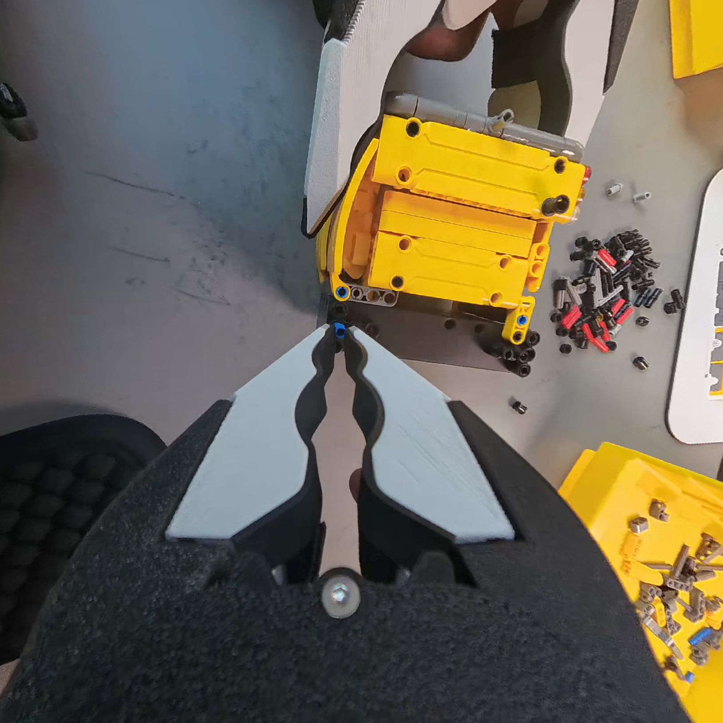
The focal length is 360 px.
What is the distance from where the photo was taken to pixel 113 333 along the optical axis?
20.3 centimetres

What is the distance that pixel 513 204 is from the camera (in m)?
0.152

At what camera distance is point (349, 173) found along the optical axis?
14.0 centimetres

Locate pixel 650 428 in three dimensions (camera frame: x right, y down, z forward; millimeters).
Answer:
(245, 58, 316)

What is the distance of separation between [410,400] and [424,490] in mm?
29

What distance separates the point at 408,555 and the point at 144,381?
0.658 feet

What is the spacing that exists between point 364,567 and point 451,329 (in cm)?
19.2

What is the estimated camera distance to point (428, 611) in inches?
1.97

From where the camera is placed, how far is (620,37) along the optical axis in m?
0.153

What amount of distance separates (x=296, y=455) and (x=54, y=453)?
19.0 cm

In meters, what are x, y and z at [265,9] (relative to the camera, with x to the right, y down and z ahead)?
(-0.054, -0.197, 0.200)

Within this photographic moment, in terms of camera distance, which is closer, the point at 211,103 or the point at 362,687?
the point at 362,687

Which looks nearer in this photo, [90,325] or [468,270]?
[468,270]

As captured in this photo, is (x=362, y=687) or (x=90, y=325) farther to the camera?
(x=90, y=325)

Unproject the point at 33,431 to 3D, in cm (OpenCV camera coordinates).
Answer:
(-18.4, 4.0, 19.1)

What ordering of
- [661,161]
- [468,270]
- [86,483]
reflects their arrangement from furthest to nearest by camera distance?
[661,161] > [86,483] > [468,270]

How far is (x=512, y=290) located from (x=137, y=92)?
223 millimetres

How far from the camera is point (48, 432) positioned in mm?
190

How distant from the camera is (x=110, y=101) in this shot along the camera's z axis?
0.187 meters

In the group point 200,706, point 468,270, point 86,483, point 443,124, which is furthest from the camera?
point 86,483

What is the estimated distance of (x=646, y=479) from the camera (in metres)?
0.280

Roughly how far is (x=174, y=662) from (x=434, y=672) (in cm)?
3.3

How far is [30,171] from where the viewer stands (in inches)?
7.17
